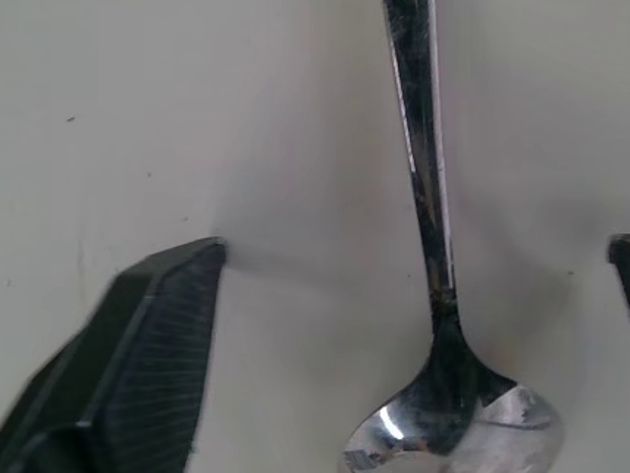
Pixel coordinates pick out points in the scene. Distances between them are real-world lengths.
Between point column 413, row 360 and point column 269, row 398, the distance is 2.9 cm.
The actual distance between point column 570, row 112 and point column 347, row 379 is close to 6.3 cm.
Straight-line distance, point column 235, row 140 to point column 315, row 300: 3.3 cm.
